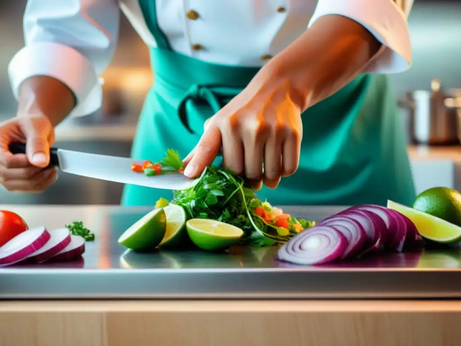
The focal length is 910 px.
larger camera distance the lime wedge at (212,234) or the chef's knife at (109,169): chef's knife
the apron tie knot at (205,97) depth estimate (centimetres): 136
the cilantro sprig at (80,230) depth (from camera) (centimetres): 108
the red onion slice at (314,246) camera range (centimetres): 93
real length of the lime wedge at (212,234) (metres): 0.06
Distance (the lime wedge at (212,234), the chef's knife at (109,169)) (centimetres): 21
